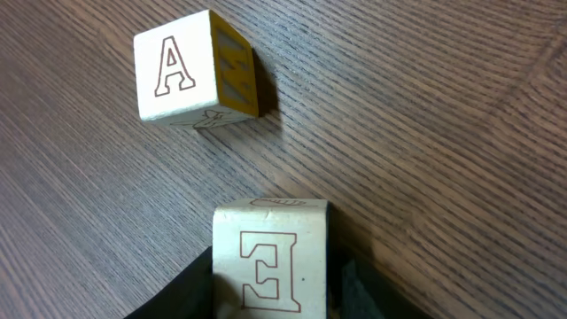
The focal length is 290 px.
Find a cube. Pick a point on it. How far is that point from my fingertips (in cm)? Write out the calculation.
Where the fingertips would meet: pixel (281, 261), depth: about 9.5 cm
Cube: pixel (196, 81), depth: about 8.6 cm
Forward = object depth - fingertip depth = 8.6 - 9.5 = -0.9 cm
Right of the fingertips: about -2.5 cm
Down from the fingertips: about -5.7 cm
Straight-line distance = sqrt(forward^2 + right^2 + down^2) = sqrt((-0.9)^2 + (-2.5)^2 + (-5.7)^2) = 6.3 cm
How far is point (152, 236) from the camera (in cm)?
12.8
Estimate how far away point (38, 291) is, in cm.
15.4
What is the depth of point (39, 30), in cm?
16.0
